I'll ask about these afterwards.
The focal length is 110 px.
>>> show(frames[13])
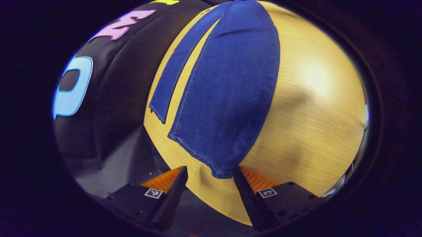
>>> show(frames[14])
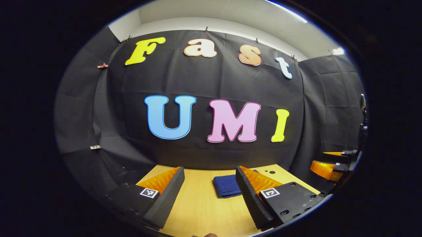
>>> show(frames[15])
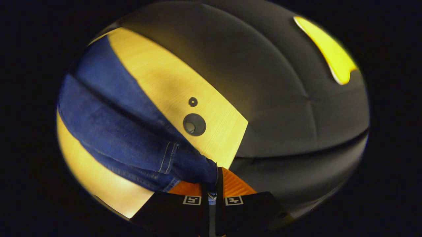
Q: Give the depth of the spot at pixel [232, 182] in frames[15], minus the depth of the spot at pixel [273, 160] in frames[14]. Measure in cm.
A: -65.4 cm.
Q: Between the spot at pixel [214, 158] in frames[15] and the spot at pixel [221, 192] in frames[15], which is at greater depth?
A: The spot at pixel [214, 158] in frames[15].
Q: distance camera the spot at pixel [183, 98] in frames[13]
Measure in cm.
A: Approx. 23.6 cm.
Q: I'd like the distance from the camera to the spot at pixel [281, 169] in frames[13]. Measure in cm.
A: Approx. 9.5 cm.
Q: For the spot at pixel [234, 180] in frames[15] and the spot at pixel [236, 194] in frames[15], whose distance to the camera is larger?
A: The spot at pixel [234, 180] in frames[15].
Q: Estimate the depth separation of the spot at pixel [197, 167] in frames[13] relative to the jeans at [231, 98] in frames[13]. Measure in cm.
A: Approx. 4.4 cm.
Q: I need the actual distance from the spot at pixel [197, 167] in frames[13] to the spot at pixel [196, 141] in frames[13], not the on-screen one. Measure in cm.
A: Approx. 6.3 cm.
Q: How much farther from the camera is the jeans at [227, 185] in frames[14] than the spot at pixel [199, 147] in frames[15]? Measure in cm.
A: 20.5 cm.
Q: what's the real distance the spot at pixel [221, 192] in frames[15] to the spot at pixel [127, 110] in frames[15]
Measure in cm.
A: Approx. 24.0 cm.
